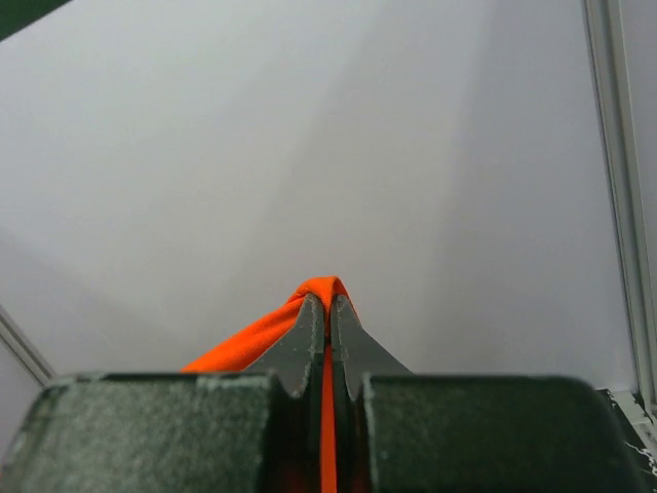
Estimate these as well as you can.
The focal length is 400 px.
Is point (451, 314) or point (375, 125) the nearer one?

point (375, 125)

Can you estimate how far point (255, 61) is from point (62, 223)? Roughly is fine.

approximately 0.48m

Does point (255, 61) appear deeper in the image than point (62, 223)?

no

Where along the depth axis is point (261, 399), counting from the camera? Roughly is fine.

approximately 0.04m

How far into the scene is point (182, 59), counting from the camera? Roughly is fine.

approximately 0.60m

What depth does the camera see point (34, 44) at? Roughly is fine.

approximately 0.61m

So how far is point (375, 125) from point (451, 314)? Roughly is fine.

approximately 0.36m

